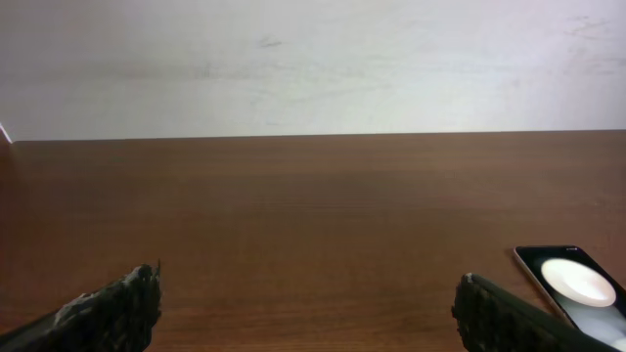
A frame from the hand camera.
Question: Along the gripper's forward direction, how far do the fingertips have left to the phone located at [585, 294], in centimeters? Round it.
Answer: 14 cm

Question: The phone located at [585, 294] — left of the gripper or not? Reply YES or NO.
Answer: NO

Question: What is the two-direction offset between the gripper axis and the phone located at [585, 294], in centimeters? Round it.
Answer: 25 cm right and 15 cm down

